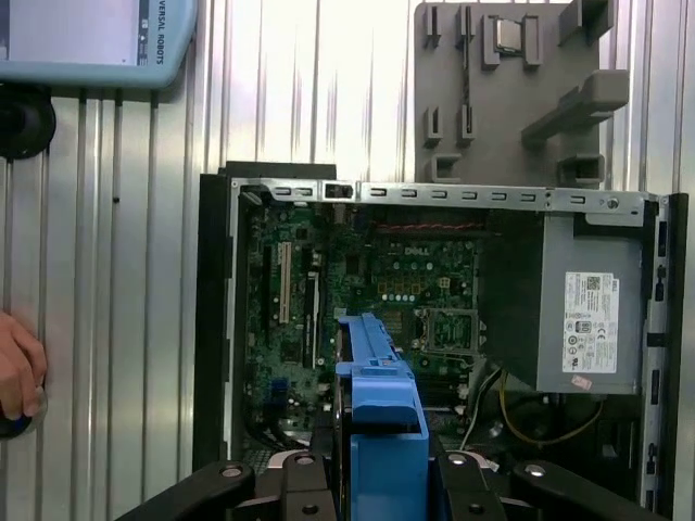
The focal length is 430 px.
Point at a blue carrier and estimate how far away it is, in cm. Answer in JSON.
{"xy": [375, 403], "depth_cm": 11.9}
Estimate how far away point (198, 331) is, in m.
0.309
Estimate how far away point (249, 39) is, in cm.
48.2
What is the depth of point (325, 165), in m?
0.346
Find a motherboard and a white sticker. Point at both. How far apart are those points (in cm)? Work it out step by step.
Motherboard: pixel (369, 294), depth ≈ 46.9 cm
White sticker: pixel (586, 315), depth ≈ 33.0 cm
Offset across the image ≈ 16.0 cm
Depth offset = 46.9 − 33.0 = 13.9 cm
Distance = √(offset across the image² + depth offset²) = √(16.0² + 13.9²) = 21.2 cm
